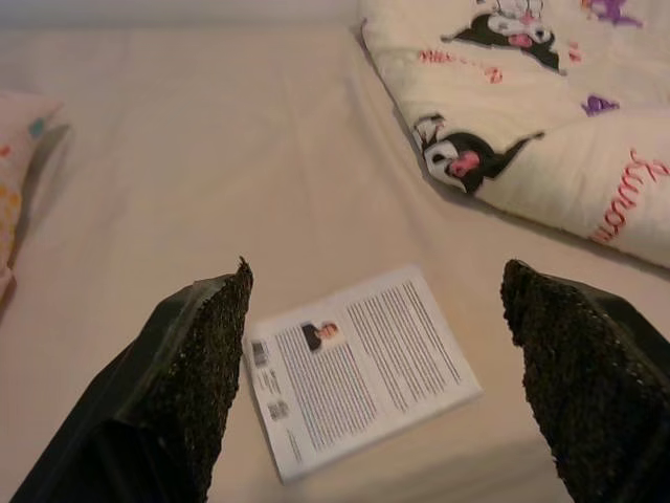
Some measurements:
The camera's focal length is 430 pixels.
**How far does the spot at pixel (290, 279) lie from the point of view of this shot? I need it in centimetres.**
approx. 49.1 centimeters

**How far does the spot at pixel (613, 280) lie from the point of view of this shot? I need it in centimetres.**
approx. 48.6 centimeters

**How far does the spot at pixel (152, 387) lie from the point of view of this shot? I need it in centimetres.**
approx. 6.1 centimeters

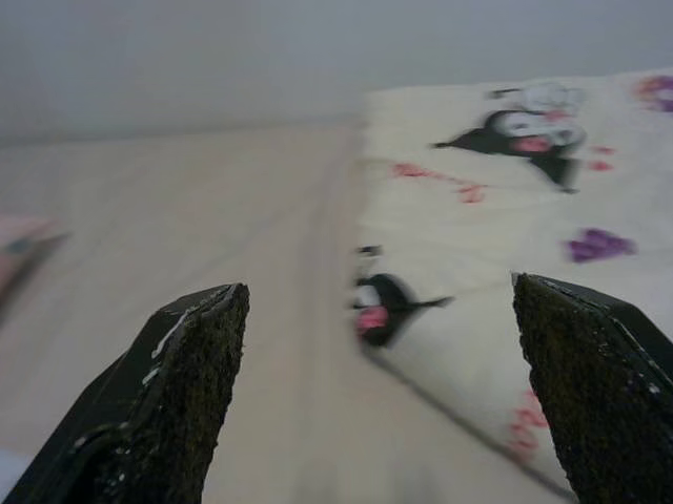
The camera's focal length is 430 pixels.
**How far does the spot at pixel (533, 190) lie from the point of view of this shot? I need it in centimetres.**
approx. 55.8 centimeters

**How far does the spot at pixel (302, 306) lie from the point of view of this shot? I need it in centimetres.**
approx. 54.6 centimeters

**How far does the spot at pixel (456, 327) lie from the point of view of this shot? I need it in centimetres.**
approx. 37.4 centimeters

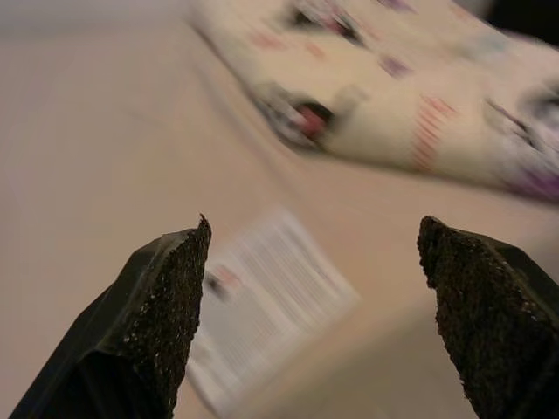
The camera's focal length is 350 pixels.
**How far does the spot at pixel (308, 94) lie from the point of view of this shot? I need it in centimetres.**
approx. 61.5 centimeters

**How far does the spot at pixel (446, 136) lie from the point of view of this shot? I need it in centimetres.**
approx. 52.4 centimeters

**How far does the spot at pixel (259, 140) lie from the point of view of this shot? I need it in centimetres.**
approx. 61.4 centimeters

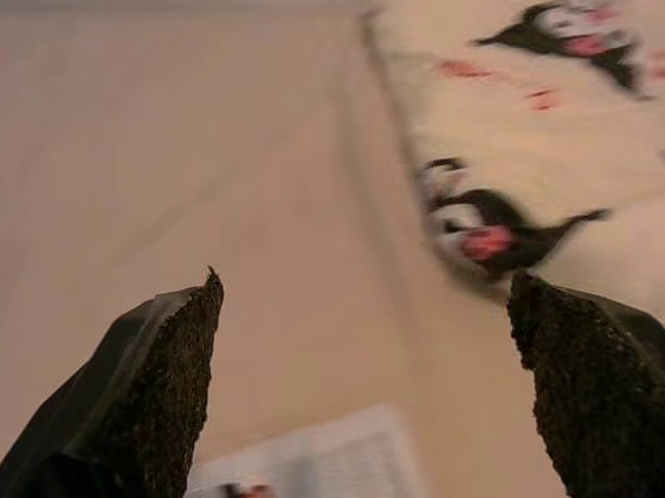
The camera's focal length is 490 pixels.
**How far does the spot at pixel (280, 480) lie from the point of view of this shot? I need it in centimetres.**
approx. 35.3 centimeters

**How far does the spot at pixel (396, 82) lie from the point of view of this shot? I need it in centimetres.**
approx. 62.2 centimeters

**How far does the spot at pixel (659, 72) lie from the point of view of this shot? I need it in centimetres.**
approx. 61.7 centimeters

